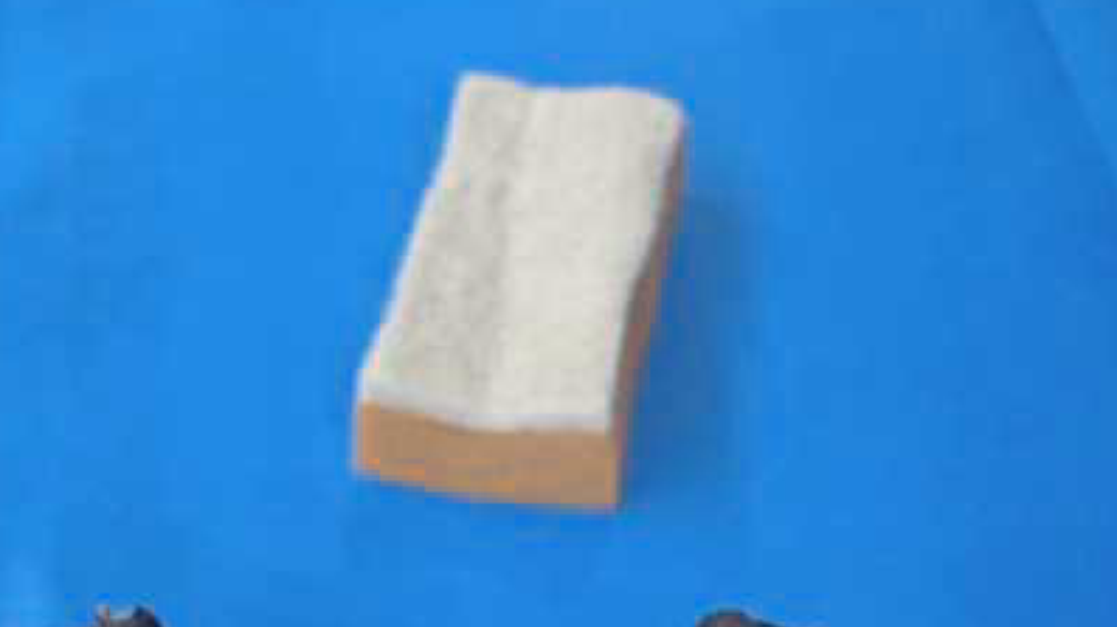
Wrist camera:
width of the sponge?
Just about 58 mm.
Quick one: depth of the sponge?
The depth is 393 mm.
